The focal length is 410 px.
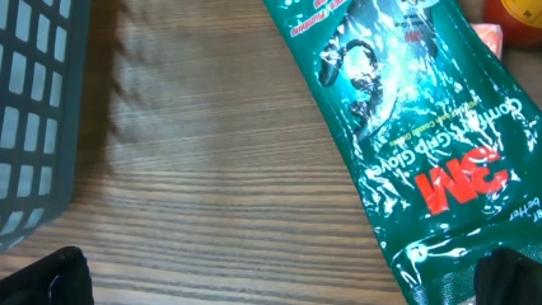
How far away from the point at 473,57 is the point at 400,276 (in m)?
0.159

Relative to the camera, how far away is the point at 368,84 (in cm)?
29.9

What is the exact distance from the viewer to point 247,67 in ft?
1.142

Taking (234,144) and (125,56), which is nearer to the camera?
(234,144)

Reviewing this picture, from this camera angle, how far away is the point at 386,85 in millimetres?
293

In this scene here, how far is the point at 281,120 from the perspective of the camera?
33.9 cm

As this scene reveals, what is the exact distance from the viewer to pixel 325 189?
0.328 m

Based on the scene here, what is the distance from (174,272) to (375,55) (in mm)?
233

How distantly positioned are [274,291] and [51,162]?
0.197 metres

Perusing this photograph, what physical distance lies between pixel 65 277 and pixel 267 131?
0.257 metres

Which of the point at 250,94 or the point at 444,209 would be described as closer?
the point at 444,209

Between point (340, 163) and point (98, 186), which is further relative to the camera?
point (98, 186)

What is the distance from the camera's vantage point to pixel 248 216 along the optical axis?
33.7 centimetres

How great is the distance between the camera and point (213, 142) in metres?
0.348

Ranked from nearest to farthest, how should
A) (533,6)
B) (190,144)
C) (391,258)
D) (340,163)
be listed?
(533,6)
(391,258)
(340,163)
(190,144)

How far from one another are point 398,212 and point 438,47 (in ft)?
0.390

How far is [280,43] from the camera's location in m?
0.345

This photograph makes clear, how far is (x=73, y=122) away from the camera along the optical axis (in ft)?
1.166

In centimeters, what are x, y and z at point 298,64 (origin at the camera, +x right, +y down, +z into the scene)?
(2.2, -7.1, 32.8)

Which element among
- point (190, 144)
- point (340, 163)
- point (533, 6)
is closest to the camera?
point (533, 6)

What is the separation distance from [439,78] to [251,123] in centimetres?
15.1

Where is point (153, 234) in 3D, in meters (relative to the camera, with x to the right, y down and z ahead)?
(-0.097, 0.067, 0.351)

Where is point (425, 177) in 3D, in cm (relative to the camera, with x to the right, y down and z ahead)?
(10.7, 1.7, 28.3)
